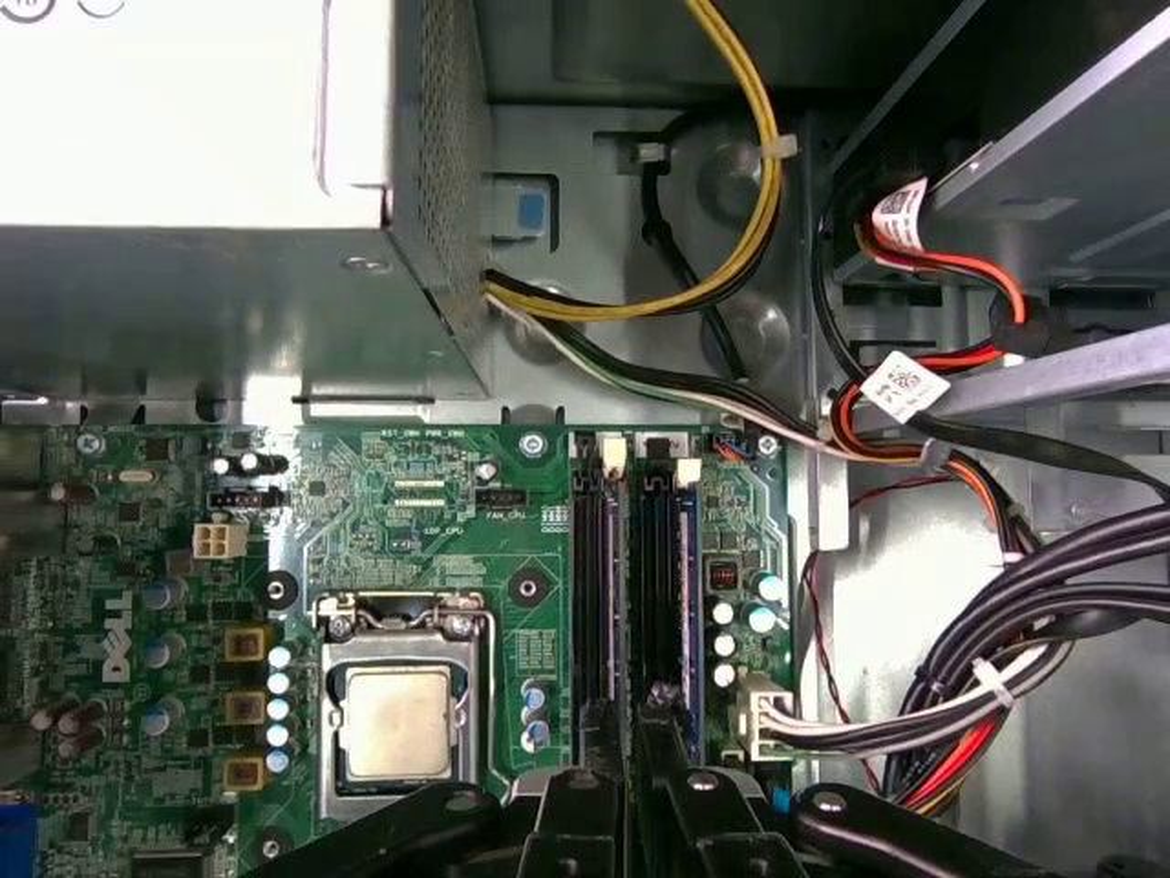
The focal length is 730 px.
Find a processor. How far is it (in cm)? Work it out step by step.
Location: (397, 721)
Endpoints: (394, 666), (394, 780)
Apparent size = 780 - 666 = 114 px
Physical size ≈ 3.3 cm
Depth = focal length · physical size / apparent size = 730 · 3.3 / 114 = 21.1 cm
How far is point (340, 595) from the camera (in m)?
0.212
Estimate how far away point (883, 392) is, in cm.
16.3
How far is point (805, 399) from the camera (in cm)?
23.8
